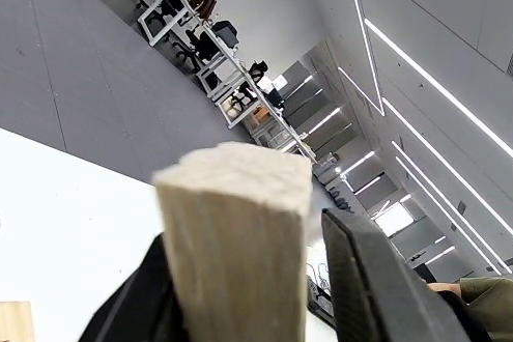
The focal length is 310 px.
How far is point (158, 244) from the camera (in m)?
0.072
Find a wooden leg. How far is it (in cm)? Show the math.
Location: (241, 277)
Opposite edges: (177, 295), (305, 295)
Apparent span = 305 - 177 = 128 px
Real span: about 2.5 cm
Depth = focal length * real span / apparent span = 310 * 2.5 / 128 = 6.1 cm
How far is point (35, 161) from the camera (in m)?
0.353
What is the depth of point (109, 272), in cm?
34.7
